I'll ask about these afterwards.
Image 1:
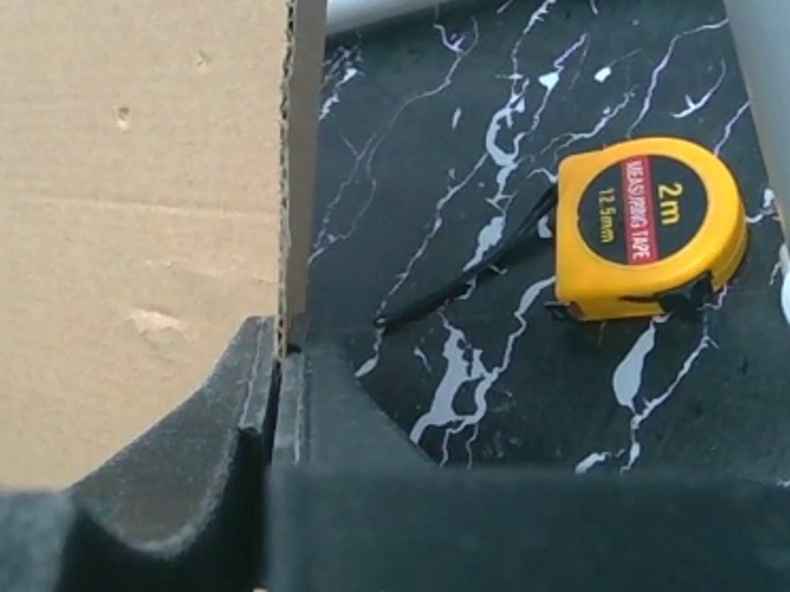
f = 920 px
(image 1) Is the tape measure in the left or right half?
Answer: right
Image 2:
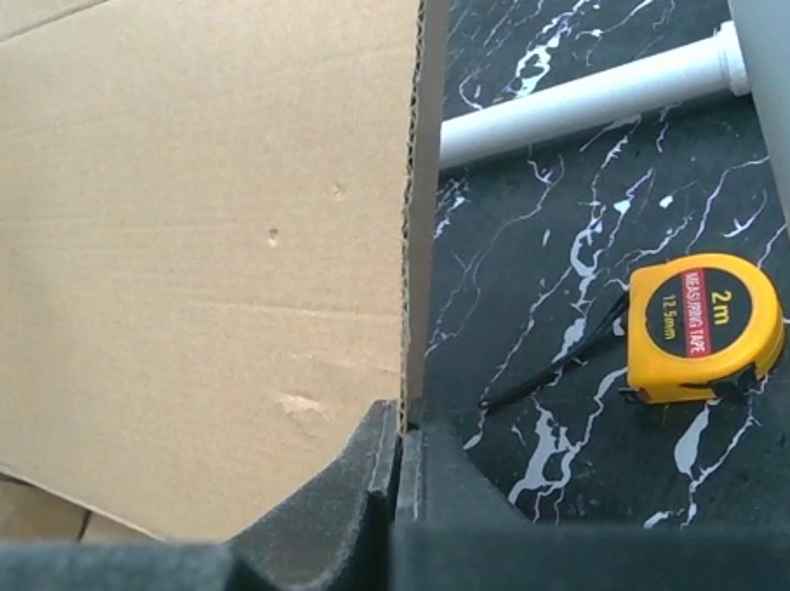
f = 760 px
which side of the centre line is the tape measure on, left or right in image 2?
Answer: right
